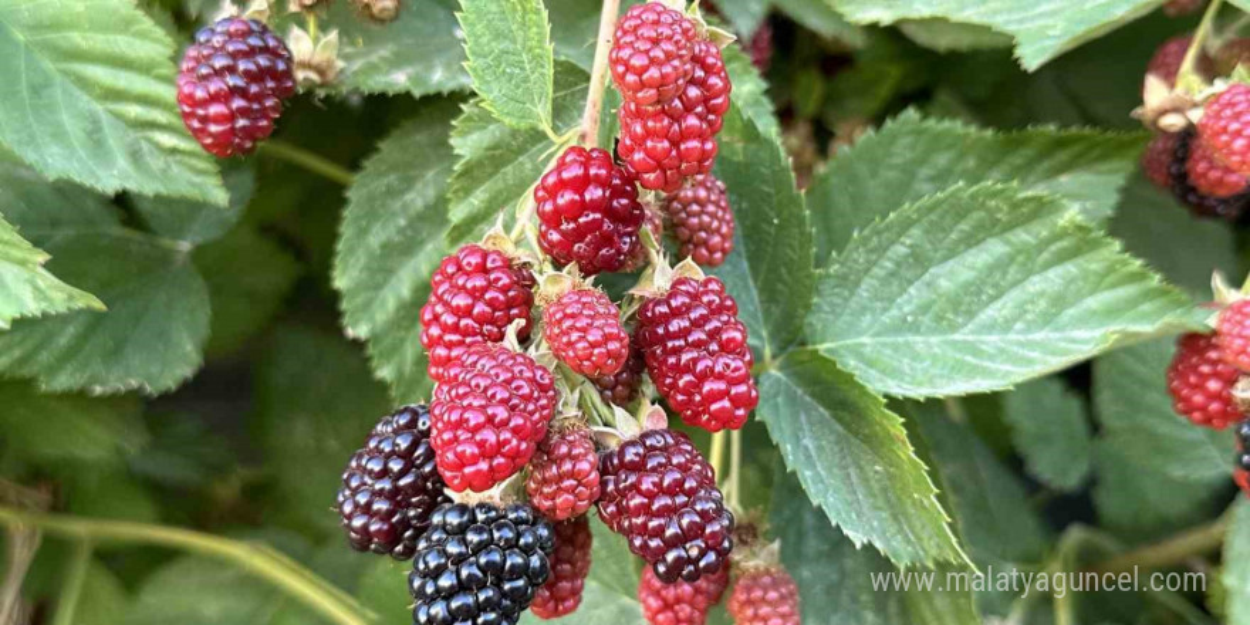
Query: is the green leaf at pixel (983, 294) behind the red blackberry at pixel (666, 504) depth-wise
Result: Yes
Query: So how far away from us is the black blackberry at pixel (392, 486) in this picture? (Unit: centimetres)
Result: 22.0 centimetres
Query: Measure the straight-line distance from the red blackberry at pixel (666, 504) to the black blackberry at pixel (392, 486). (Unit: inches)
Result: 1.8 inches
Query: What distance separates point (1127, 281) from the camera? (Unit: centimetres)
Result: 25.5 centimetres
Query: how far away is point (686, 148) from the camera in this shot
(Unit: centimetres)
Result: 21.2 centimetres
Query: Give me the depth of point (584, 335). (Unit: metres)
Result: 0.203 metres
